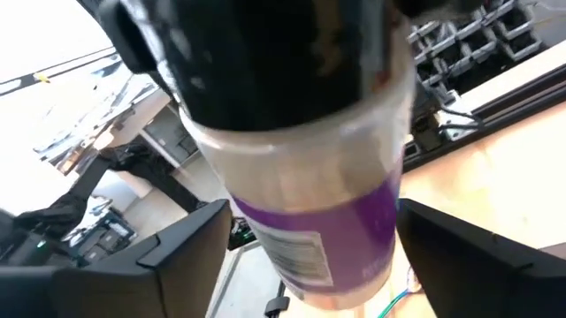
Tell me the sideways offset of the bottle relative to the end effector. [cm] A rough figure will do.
left by 1 centimetre
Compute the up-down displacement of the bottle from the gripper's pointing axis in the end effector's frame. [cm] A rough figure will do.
up by 5 centimetres
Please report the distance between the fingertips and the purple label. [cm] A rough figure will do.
about 4 centimetres
